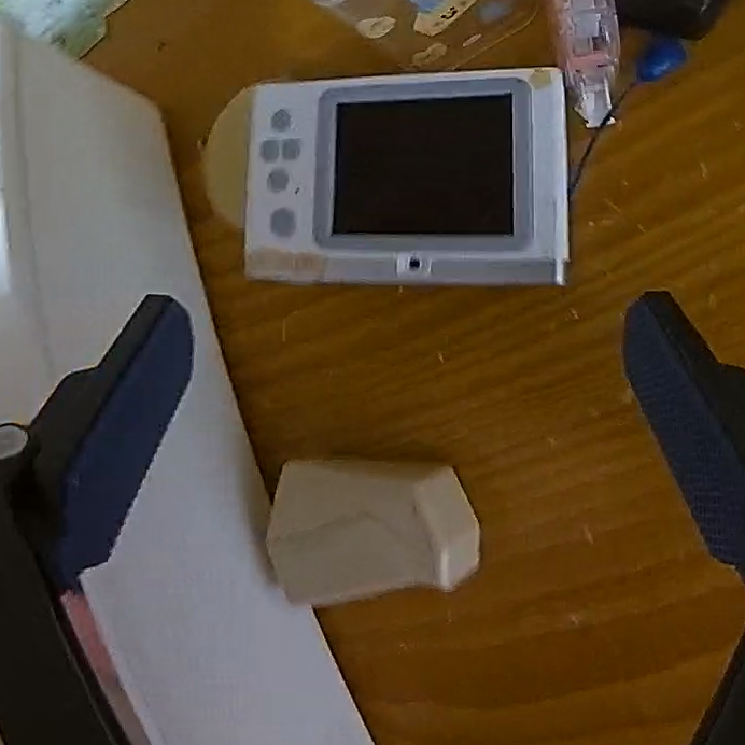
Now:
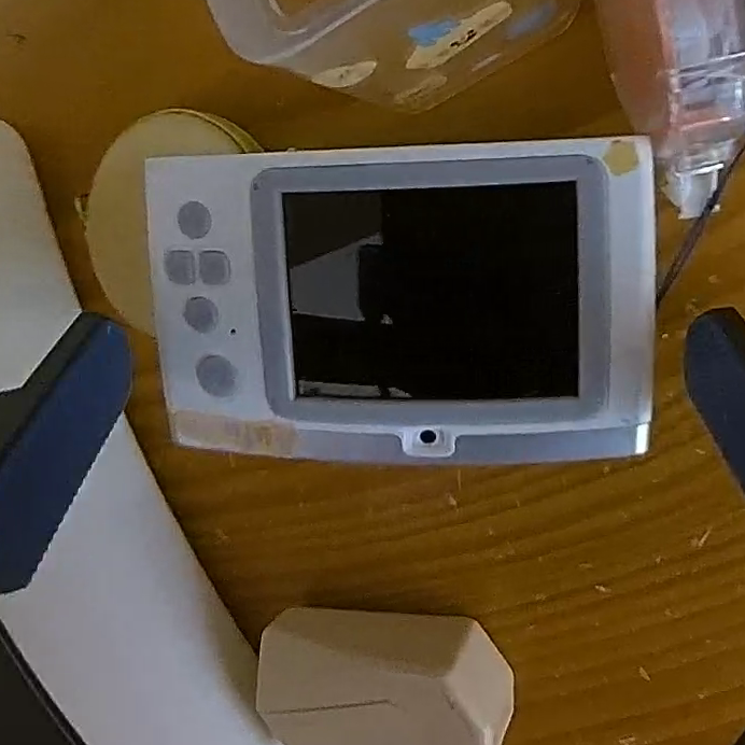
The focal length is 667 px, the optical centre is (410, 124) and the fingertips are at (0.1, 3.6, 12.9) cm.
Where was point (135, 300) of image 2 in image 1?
[231, 197]
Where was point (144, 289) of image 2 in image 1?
[242, 176]
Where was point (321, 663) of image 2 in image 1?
[320, 482]
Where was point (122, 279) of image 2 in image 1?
[223, 189]
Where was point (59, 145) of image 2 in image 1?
[185, 116]
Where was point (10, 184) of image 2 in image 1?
[148, 141]
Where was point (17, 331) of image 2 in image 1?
[143, 250]
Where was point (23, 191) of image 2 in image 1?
[157, 147]
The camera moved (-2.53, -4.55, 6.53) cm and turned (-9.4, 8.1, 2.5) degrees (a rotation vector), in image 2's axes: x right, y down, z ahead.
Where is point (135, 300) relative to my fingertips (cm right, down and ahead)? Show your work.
In image 1: (231, 197)
Lens distortion: significant, but it mostly cancels in the depth
Corrected for the turn = (231, 197) rotated by (9.4, -8.1, -2.5) degrees = (128, 98)
Disparity in y = 98 - 300 = -202 px
Pixels from centre = 98 - 124 = -26 px
Depth = (focal length * move down - pixels from centre * move ahead) / disparity = (667 * (-4.55) - (-26) * 6.53) / (-202) = (-3034.85 - (-169.78)) / (-202) = -2865.07 / (-202) = 14.2 cm
Right of the camera: about -6.4 cm
Down from the camera: about 4.1 cm
From the fingertips = (right, down, depth) - fingertips = (-6.4, 4.1, 14.2) - (0.1, 3.6, 12.9) = (-6.5, 0.5, 1.3) cm
If I closed now, would that point be between the fingertips? no
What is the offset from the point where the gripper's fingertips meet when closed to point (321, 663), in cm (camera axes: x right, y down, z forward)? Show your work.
In image 1: (320, 482)
Lens distortion: too large to triangulate
Depth by eye: about 11.1 cm
Right of the camera: about -2.0 cm
Down from the camera: about 12.0 cm
From the fingertips = (right, down, depth) - fingertips = (-2.0, 12.0, 11.1) - (0.1, 3.6, 12.9) = (-2.1, 8.4, -1.8) cm
If I closed now, would that point be between the fingertips? no
